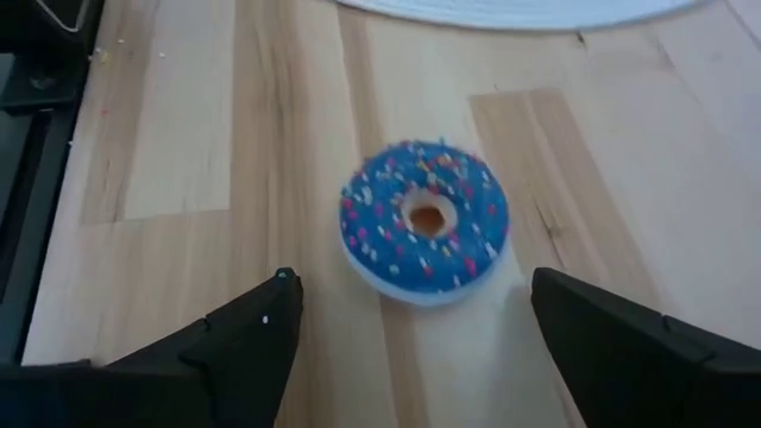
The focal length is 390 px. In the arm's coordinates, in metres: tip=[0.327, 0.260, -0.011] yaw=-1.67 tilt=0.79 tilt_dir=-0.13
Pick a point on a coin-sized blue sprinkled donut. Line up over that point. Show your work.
Coin-sized blue sprinkled donut: pixel (425, 222)
Going straight down, the gripper lands at: (418, 281)
Offset right in the picture ≈ 0.001 m
Offset up in the picture ≈ 0.012 m
Picture right, in the arm's axes = (cos(yaw), sin(yaw)) = (cos(-1.67), sin(-1.67)) = (-0.099, -0.995)
Picture up, in the arm's axes = (-sin(yaw), cos(yaw)) = (0.995, -0.099)
Move = offset right × picture right + offset up × picture up = 0.001 × (-0.099, -0.995) + 0.012 × (0.995, -0.099) = (0.012, -0.002) m
New position = tip + move = (0.327, 0.260) + (0.012, -0.002) = (0.339, 0.258) m
Length of the move = √(0.012² + (-0.002)²) = 0.012 m
Lined up already (within 0.02 m)? 0.012 < 0.02, so yes
